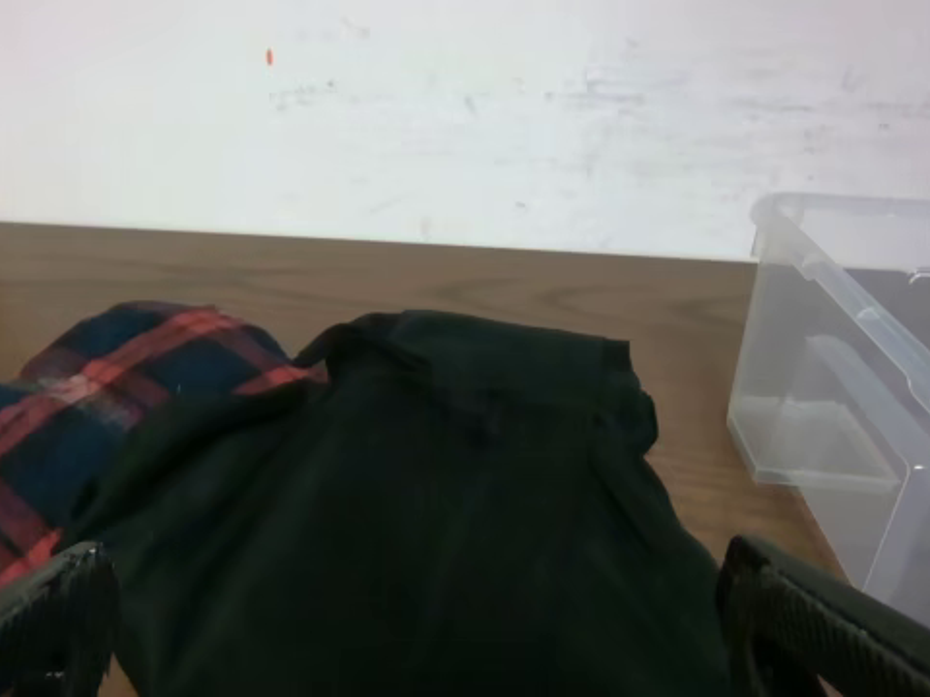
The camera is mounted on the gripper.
### Moving sideways, through which edge could the container near (876, 386) leave the frame after the shorter trip: left or right?
A) right
B) left
A)

### If one arm comes in from the left edge of the photo and another from the right, which arm is nearer to the container near (876, 386), left or right?
A) right
B) left
A)

